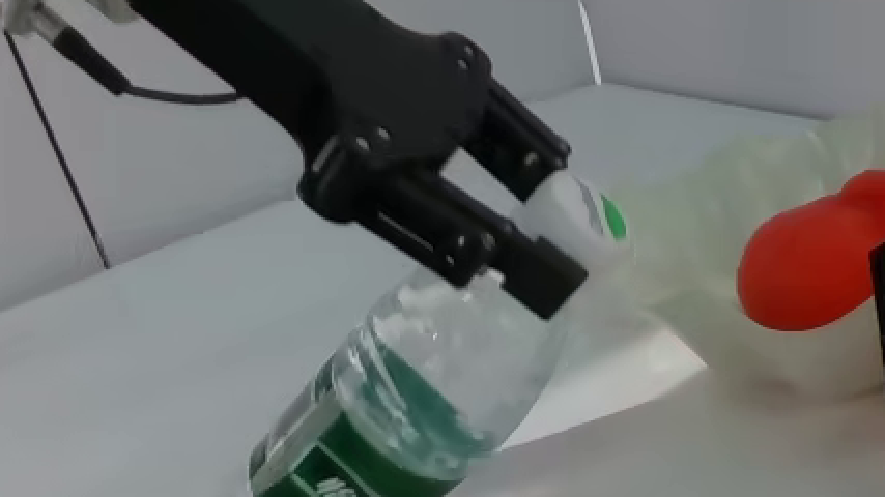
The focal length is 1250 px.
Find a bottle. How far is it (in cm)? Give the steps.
Pixel: (430, 386)
Edges: (361, 327), (498, 448)
Span in the image = sqrt((498 - 361)^2 + (448 - 327)^2) = 183 px
Actual span ≈ 5.6 cm
Distance = focal length * actual span / span in the image = 1250 * 5.6 / 183 = 38.3 cm
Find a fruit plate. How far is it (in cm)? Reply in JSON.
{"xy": [697, 220], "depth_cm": 58.6}
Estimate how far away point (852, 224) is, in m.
0.479
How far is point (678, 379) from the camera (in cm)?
52.6
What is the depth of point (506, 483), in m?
0.486
